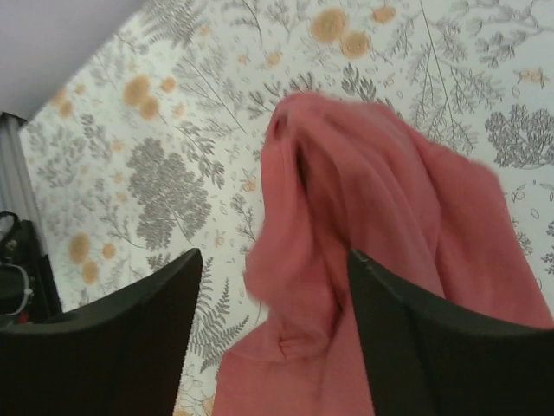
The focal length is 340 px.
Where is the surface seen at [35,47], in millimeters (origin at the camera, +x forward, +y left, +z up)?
(500, 360, 245)

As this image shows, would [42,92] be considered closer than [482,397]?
No

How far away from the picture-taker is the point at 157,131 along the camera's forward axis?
0.42 metres

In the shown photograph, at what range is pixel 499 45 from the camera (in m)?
0.28

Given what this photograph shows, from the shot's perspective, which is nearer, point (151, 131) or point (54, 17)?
point (151, 131)

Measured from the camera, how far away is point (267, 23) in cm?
38.5

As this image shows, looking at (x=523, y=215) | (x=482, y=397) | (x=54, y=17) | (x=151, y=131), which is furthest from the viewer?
(x=54, y=17)

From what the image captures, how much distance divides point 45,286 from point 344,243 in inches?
16.38

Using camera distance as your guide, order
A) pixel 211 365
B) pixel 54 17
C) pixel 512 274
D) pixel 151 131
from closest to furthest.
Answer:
1. pixel 512 274
2. pixel 211 365
3. pixel 151 131
4. pixel 54 17

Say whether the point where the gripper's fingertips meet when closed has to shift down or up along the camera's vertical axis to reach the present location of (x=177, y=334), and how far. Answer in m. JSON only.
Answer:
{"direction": "down", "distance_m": 0.021}

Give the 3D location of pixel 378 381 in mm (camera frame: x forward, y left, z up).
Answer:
(103, -31, -52)

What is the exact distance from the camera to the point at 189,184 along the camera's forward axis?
38.6 centimetres

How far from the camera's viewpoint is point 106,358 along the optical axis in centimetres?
6.7

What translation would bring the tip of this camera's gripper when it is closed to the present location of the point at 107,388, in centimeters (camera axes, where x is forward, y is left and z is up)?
(-8.2, 3.3, -1.6)

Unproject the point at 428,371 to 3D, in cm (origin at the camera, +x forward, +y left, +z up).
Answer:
(6.8, -3.1, -3.2)

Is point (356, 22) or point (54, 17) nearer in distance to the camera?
point (356, 22)

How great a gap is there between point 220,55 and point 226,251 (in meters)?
0.23

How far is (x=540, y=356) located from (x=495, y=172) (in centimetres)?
26.6

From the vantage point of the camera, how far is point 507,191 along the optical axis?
0.856 ft

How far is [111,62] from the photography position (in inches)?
19.04

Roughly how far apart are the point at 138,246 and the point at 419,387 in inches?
14.95

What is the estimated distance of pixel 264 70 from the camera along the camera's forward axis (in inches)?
14.70

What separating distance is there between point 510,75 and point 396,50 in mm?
98

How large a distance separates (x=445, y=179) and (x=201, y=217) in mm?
241

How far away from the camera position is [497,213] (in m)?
0.24

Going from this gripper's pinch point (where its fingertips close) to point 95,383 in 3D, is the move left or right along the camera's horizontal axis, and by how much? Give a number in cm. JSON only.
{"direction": "left", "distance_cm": 3.3}

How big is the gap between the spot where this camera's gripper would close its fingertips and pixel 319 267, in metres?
0.12
